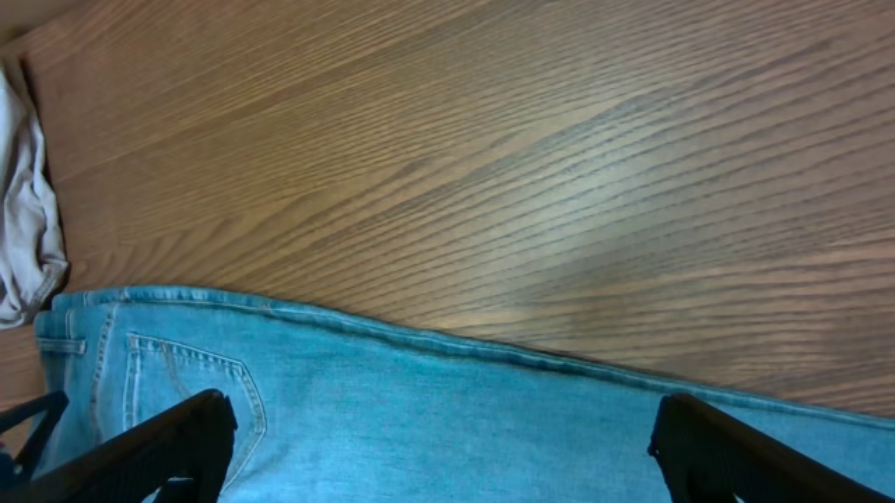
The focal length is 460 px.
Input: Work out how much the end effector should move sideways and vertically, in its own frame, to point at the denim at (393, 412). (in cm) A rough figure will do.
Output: 4 cm to the left; 19 cm down
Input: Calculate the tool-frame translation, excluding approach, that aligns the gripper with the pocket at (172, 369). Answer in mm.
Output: 239 mm to the left; 189 mm down
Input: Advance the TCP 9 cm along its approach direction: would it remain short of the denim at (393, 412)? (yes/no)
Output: Yes
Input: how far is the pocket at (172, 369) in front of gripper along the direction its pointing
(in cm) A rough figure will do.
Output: Approximately 24 cm
